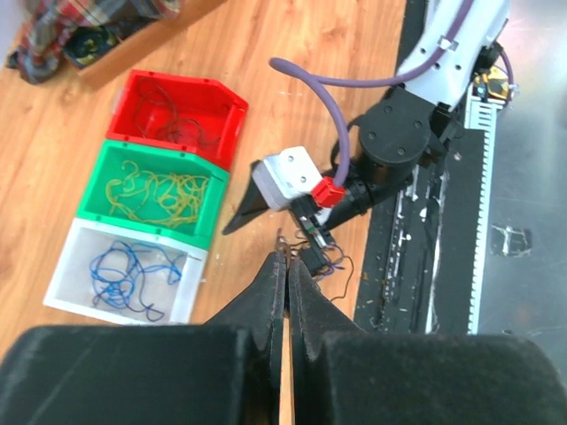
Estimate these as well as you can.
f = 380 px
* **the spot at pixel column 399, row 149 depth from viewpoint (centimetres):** 30.7
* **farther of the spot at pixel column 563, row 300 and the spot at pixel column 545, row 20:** spot at pixel column 545, row 20
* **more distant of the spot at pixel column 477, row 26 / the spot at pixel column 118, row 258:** spot at pixel column 118, row 258
